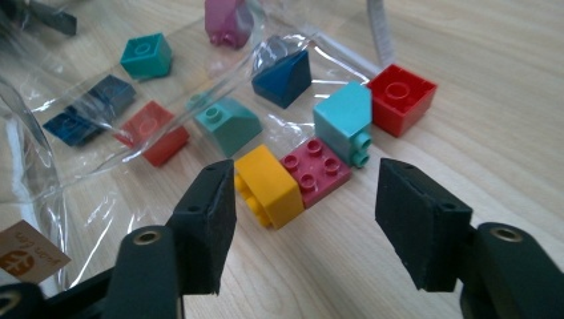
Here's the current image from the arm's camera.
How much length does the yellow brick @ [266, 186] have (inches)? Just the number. 1.6
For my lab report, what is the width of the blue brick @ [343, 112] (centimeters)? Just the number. 3.0
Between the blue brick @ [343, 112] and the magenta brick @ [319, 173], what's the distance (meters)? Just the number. 0.036
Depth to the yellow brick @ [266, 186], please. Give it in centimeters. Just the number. 13.8
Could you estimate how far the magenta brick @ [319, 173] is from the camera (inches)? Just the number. 6.4
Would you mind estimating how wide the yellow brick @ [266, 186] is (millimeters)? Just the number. 25
